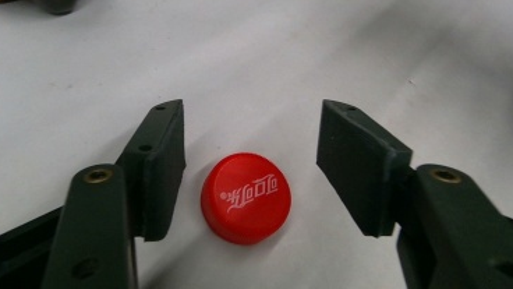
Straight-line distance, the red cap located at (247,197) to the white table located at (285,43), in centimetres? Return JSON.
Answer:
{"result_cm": 9.0}
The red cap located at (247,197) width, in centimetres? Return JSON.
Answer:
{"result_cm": 3.2}
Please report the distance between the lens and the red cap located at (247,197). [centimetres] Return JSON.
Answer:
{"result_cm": 10.5}
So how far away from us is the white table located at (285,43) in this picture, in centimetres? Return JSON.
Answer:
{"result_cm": 16.0}
